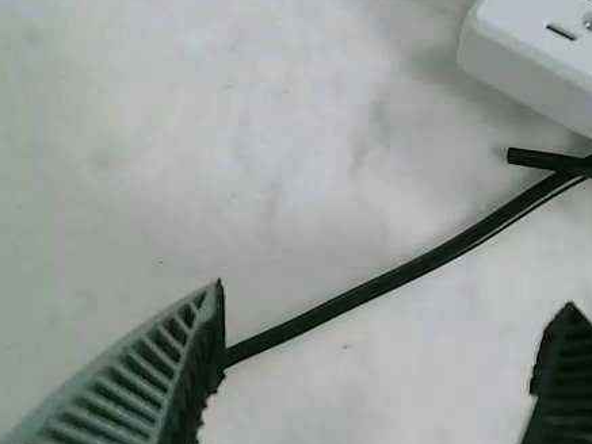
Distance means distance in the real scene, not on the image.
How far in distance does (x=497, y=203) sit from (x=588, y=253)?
2.6 centimetres

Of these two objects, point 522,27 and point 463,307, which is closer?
point 522,27

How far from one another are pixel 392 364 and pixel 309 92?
79mm

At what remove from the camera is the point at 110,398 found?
0.292 ft

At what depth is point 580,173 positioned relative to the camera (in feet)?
0.531

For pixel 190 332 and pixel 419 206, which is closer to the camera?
pixel 190 332

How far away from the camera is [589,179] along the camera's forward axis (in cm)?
16.7

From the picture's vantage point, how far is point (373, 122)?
0.573 feet

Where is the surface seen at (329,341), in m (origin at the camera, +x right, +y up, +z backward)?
(0.009, -0.032, -0.168)

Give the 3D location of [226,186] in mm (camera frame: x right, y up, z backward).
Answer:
(-20, 10, -176)

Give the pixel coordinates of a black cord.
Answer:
(396, 280)

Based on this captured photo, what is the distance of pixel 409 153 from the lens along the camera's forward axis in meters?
0.173

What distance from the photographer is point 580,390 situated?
98mm

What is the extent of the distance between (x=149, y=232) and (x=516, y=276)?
0.334 feet

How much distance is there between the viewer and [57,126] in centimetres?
18.4

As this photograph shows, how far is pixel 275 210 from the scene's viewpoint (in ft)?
0.571

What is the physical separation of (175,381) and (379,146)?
3.97 inches

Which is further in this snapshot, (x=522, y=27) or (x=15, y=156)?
(x=15, y=156)
